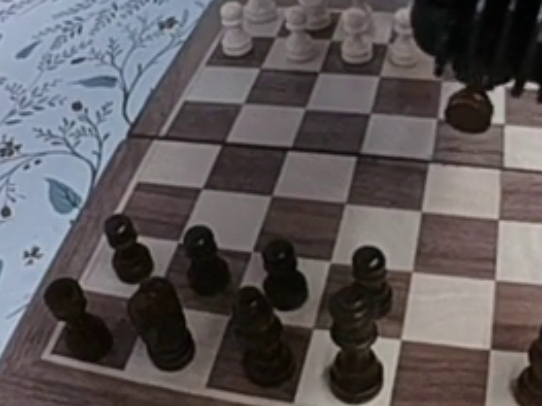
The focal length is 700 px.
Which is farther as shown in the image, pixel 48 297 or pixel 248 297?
pixel 48 297

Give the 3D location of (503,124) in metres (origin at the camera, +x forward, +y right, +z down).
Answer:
(0.301, 0.104, -0.035)

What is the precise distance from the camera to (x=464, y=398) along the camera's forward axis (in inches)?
8.43

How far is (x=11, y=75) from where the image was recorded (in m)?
0.430

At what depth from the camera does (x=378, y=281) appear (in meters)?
0.229

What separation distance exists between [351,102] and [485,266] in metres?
0.112

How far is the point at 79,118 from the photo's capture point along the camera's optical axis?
1.268ft

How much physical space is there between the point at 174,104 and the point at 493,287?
0.178 metres

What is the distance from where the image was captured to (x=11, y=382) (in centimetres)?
23.9

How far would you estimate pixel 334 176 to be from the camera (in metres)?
0.291

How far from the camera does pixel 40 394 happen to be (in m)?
0.234

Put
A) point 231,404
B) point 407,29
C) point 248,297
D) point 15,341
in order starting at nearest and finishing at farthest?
point 248,297 < point 231,404 < point 15,341 < point 407,29

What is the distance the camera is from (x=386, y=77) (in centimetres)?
33.4

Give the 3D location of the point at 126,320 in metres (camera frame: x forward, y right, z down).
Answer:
(0.253, -0.053, 0.043)

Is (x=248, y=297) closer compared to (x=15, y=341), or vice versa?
(x=248, y=297)

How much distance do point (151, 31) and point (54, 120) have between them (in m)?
0.096

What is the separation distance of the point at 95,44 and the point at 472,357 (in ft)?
1.059

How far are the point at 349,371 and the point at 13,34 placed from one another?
0.373 m

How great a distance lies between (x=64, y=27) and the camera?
0.463 meters

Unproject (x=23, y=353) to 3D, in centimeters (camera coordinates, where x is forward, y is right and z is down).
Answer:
(24.8, -9.2, 5.6)

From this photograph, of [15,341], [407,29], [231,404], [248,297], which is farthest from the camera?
[407,29]

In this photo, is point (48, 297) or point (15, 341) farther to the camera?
point (15, 341)

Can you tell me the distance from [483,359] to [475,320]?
0.052 ft
